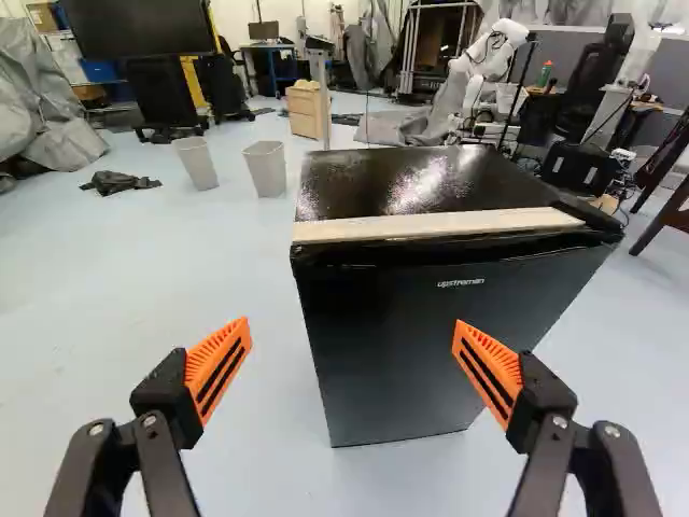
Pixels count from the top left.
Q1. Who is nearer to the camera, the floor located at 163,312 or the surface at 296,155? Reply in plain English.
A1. The floor located at 163,312 sits closer.

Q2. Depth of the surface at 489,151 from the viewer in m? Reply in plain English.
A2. Roughly 0.64 m from the viewpoint.

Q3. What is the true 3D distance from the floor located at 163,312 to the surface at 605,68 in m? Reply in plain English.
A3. Somewhere around 3.07 m.

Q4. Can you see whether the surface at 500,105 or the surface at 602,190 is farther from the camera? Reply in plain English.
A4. The surface at 500,105 is farther.

